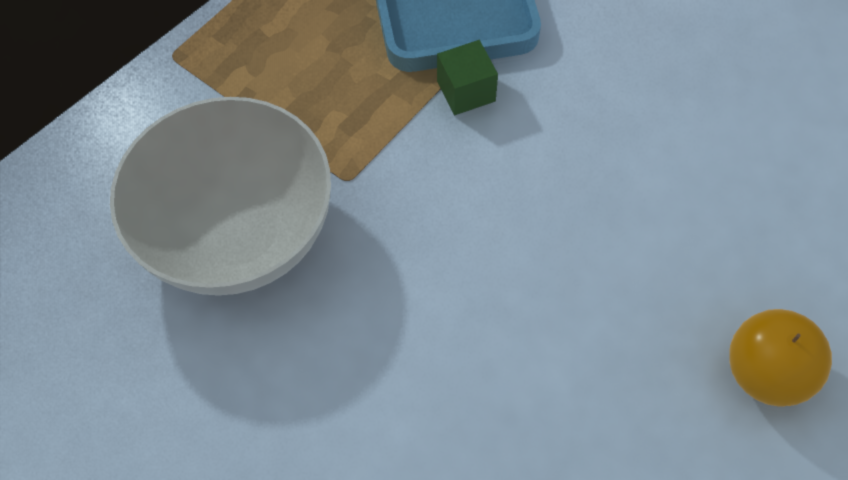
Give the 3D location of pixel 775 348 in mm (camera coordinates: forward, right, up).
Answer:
(667, 236, -73)

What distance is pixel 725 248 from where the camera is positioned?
0.770m

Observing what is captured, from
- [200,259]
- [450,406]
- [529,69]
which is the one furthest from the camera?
[529,69]

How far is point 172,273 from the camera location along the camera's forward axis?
73.6cm

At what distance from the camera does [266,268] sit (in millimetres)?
757

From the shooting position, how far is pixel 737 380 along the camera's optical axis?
694mm

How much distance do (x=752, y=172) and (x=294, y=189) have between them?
1.208ft

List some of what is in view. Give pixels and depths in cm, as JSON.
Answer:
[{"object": "cube", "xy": [467, 77], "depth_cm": 80.0}]

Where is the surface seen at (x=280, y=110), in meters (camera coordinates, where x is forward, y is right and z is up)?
(0.753, -0.109, 0.098)

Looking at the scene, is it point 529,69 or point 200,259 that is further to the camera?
point 529,69

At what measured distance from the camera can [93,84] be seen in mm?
1384

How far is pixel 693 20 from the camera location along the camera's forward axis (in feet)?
2.868

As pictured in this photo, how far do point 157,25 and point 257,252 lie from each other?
2.479 feet

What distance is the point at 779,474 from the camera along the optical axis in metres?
0.689

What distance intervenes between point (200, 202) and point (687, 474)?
1.380ft

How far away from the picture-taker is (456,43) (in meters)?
0.860

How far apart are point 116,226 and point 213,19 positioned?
25.4 centimetres

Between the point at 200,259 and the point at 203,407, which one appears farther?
the point at 200,259
